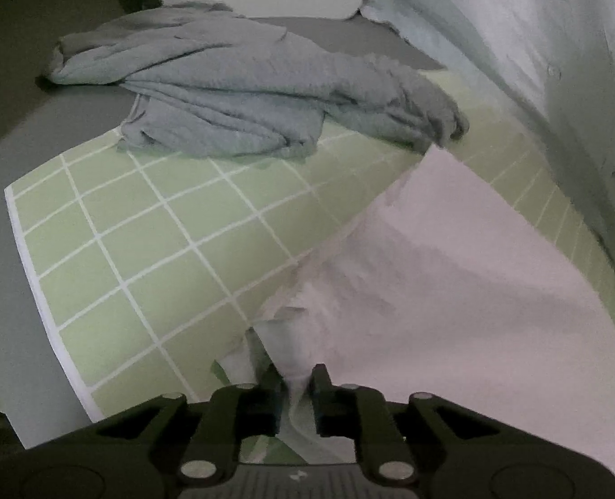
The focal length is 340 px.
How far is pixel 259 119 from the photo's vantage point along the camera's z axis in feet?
0.836

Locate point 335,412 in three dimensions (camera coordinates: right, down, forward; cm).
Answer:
(0.8, 4.8, 9.2)

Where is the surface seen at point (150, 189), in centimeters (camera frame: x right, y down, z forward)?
(-10.7, -4.4, 21.2)

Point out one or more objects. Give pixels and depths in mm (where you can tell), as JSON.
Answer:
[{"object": "crumpled grey-blue knit garment", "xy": [252, 101], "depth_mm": 262}, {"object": "pale pink-white cotton garment", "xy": [454, 281]}, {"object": "white grid", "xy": [154, 236], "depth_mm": 198}]

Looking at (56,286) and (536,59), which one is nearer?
(56,286)

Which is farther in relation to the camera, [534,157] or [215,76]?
[534,157]

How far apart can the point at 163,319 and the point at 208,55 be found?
22.2 centimetres

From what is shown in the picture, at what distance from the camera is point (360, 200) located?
0.270 meters

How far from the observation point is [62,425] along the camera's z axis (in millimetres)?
126

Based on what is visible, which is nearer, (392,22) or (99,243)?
(99,243)

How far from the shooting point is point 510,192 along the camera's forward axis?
0.370 metres

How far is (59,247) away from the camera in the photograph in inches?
6.74

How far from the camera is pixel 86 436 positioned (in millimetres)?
59

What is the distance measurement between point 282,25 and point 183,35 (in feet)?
0.637

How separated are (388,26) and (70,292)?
27.02 inches

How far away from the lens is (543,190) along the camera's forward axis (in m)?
0.418

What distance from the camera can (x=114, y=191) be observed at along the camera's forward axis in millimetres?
201

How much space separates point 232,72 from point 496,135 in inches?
15.72
